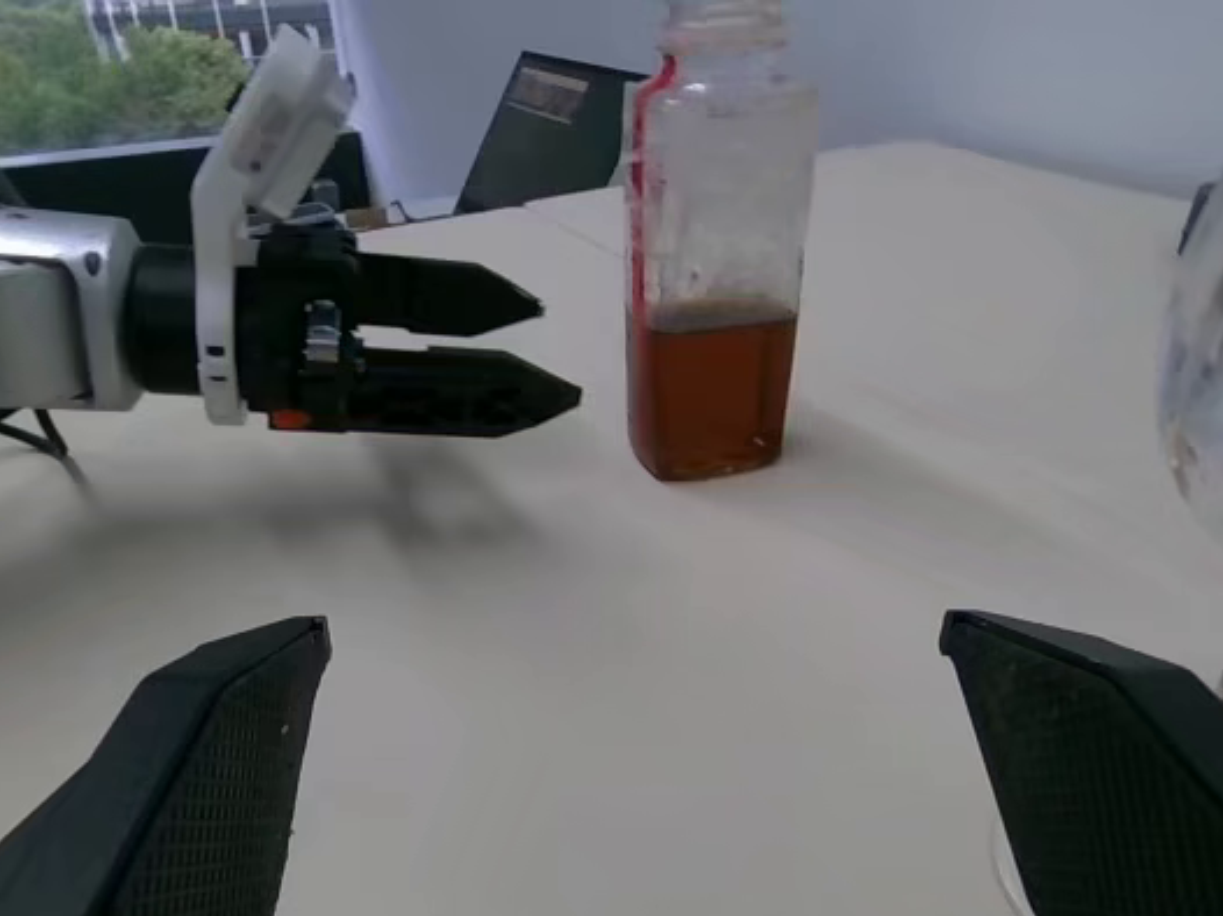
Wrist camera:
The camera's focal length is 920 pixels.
In this image, the depth of the drink at (710,361) is roughly 336 mm.
Side to side, the width of the drink at (710,361) is about 63 mm.
